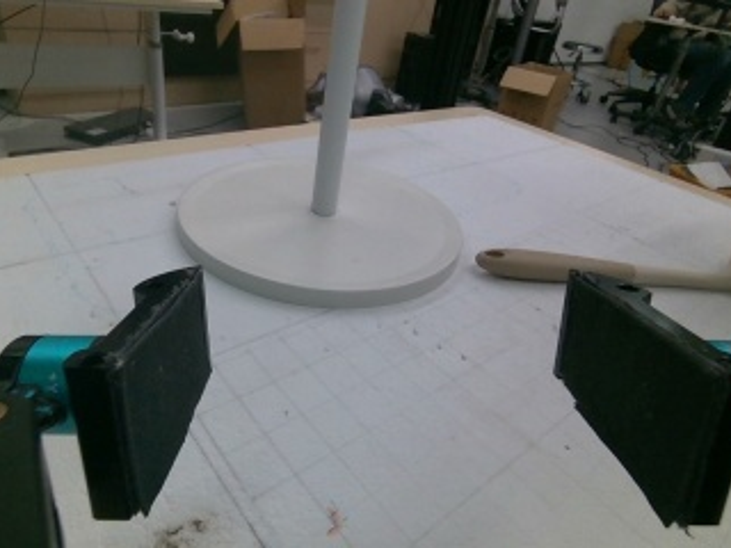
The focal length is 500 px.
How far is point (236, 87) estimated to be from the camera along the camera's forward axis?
107.50 inches

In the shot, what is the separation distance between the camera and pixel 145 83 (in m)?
1.893

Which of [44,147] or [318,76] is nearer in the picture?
[44,147]

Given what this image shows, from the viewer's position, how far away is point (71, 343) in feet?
0.245

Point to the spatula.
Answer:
(640, 275)

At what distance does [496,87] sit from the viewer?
147.17 inches

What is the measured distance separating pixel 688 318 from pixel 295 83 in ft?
7.273

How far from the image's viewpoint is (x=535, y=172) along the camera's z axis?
551 millimetres

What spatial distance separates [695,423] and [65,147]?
93.03 inches

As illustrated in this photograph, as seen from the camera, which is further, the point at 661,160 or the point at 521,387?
the point at 661,160

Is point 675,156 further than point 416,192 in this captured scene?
Yes

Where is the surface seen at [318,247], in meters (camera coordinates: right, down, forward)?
(-0.032, -0.017, 0.329)

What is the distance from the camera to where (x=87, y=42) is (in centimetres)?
199.9

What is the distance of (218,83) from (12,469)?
9.548ft

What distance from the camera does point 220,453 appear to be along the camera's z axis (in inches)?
7.94

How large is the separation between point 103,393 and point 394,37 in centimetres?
354.3

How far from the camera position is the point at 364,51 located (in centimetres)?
314.3

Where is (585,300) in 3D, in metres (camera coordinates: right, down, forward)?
(0.042, 0.005, 0.097)
